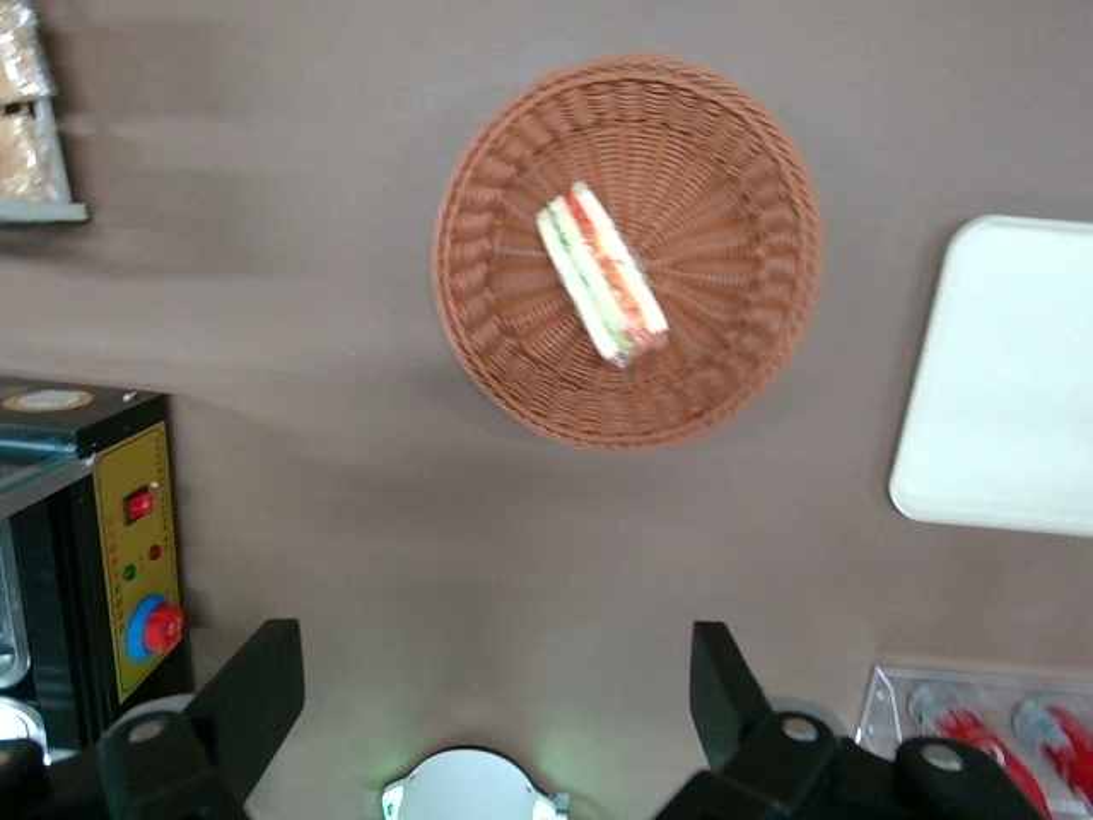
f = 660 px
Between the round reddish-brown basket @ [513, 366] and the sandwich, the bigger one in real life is the round reddish-brown basket.
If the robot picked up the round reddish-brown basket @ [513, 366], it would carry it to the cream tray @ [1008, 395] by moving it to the right in the frame.
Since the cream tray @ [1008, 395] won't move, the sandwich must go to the right in the image to meet it.
